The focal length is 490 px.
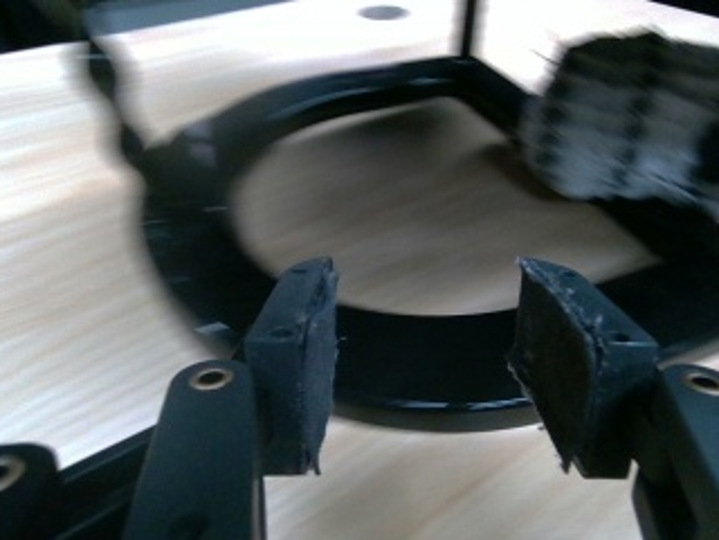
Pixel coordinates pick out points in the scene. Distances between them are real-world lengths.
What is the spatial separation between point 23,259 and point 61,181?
0.206ft

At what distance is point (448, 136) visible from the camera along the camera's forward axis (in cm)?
29.1

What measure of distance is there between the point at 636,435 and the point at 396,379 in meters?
0.079

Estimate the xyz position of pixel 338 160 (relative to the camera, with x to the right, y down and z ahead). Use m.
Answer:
(-0.012, -0.061, 0.273)

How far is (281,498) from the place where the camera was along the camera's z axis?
0.463ft

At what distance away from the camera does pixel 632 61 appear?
0.658 ft

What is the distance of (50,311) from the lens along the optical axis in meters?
0.195

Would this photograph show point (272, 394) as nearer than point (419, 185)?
Yes

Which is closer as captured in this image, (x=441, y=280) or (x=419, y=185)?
(x=441, y=280)

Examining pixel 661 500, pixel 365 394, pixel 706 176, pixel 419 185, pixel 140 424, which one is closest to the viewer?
pixel 661 500

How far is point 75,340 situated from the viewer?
7.27 inches

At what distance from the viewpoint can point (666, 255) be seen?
0.206 m

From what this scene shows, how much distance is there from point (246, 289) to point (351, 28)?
0.344 metres

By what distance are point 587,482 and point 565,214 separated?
0.433ft

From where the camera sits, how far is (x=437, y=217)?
234 mm

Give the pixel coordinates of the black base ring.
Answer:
(398,388)

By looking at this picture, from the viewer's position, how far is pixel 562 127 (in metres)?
0.226

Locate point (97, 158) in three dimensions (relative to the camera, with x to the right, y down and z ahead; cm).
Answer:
(-14.7, -6.3, 28.0)
